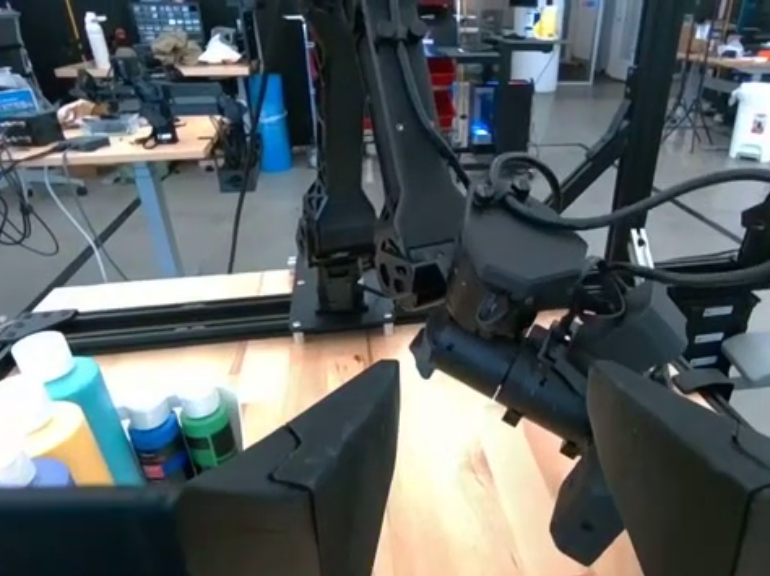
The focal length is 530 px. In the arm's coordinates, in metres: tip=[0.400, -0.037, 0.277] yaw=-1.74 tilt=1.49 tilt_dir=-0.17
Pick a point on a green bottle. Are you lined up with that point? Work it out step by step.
Green bottle: pixel (205, 412)
Where the gripper would land if it went straight down: below the picture
Error right in the picture ≈ -0.188 m
Error up in the picture ≈ 0.218 m
Picture right, in the arm's axes = (cos(yaw), sin(yaw)) = (cos(-1.74), sin(-1.74)) = (-0.168, -0.986)
Picture up, in the arm's axes = (-sin(yaw), cos(yaw)) = (0.986, -0.168)
Move = error right · picture right + error up · picture up = -0.188 · (-0.168, -0.986) + 0.218 · (0.986, -0.168) = (0.247, 0.149) m
Target = tip + move = (0.400, -0.037) + (0.247, 0.149) = (0.647, 0.112) m
Distance to move = √(0.247² + 0.149²) = 0.288 m
Lined up (within 0.02 m)? 0.288 ≥ 0.02, so no
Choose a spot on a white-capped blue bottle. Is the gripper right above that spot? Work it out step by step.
White-capped blue bottle: pixel (67, 373)
Where the gripper would land if it went straight down: below the picture
Error right in the picture ≈ -0.256 m
Error up in the picture ≈ 0.190 m
Picture right, in the arm's axes = (cos(yaw), sin(yaw)) = (cos(-1.74), sin(-1.74)) = (-0.168, -0.986)
Picture up, in the arm's axes = (-sin(yaw), cos(yaw)) = (0.986, -0.168)
Move = error right · picture right + error up · picture up = -0.256 · (-0.168, -0.986) + 0.190 · (0.986, -0.168) = (0.230, 0.220) m
Target = tip + move = (0.400, -0.037) + (0.230, 0.220) = (0.630, 0.183) m
Distance to move = √(0.230² + 0.220²) = 0.318 m
Lined up (within 0.02 m)? 0.318 ≥ 0.02, so no
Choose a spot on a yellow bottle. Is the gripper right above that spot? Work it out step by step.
Yellow bottle: pixel (17, 404)
Where the gripper would land if it went straight down: below the picture
Error right in the picture ≈ -0.246 m
Error up in the picture ≈ 0.140 m
Picture right, in the arm's axes = (cos(yaw), sin(yaw)) = (cos(-1.74), sin(-1.74)) = (-0.168, -0.986)
Picture up, in the arm's axes = (-sin(yaw), cos(yaw)) = (0.986, -0.168)
Move = error right · picture right + error up · picture up = -0.246 · (-0.168, -0.986) + 0.140 · (0.986, -0.168) = (0.179, 0.219) m
Target = tip + move = (0.400, -0.037) + (0.179, 0.219) = (0.579, 0.182) m
Distance to move = √(0.179² + 0.219²) = 0.283 m
Lined up (within 0.02 m)? 0.283 ≥ 0.02, so no
